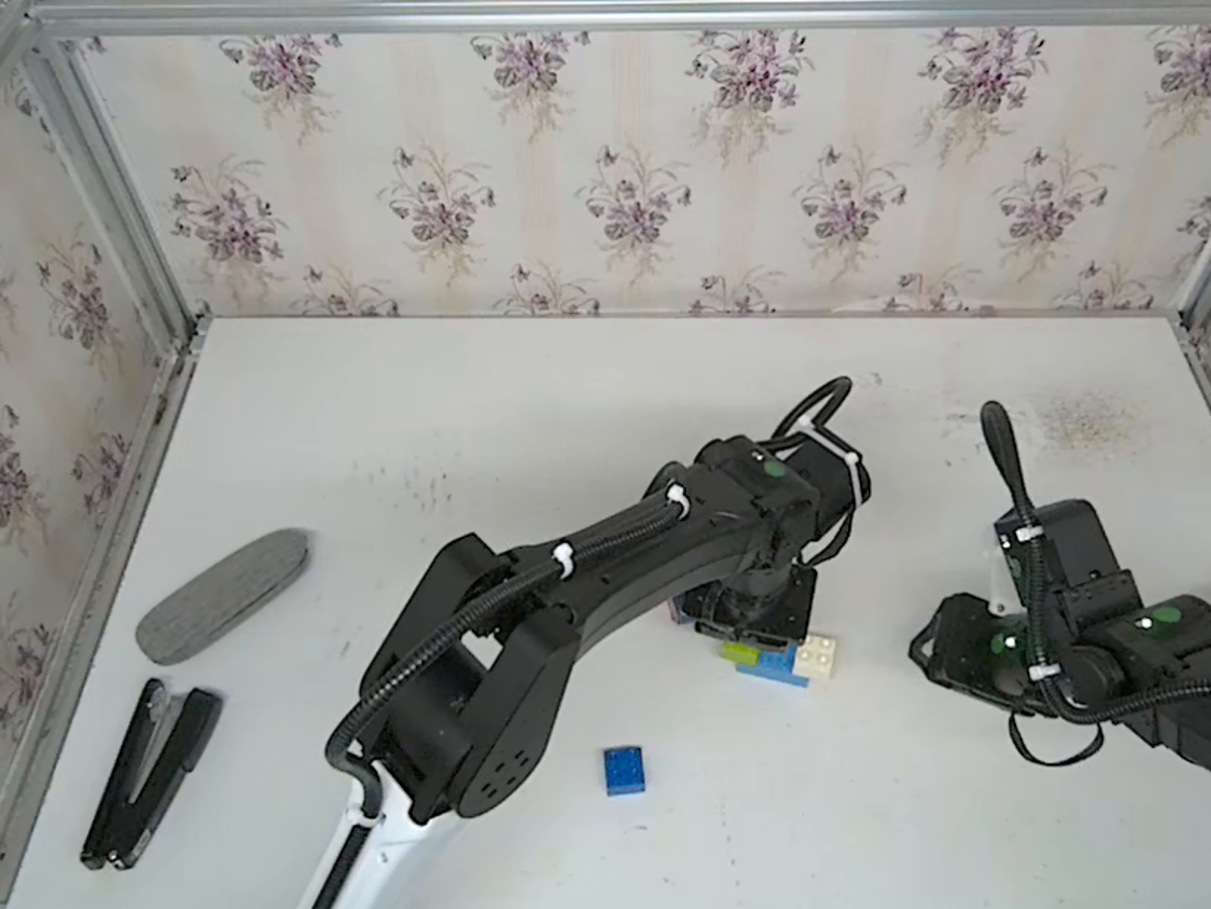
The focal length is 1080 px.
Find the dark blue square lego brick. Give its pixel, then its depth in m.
(624, 763), 0.877 m
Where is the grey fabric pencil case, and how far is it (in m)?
(207, 604), 0.946 m
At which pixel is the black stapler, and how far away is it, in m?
(171, 734), 0.880 m
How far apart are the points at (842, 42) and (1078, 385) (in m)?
0.446
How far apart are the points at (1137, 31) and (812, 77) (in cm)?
30.6
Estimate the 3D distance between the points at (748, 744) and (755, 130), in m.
0.600
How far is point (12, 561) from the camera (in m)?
0.972
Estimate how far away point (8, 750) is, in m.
0.940
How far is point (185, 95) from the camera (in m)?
1.036
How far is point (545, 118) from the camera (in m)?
1.079
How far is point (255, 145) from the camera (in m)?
1.086
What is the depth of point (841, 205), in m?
1.160
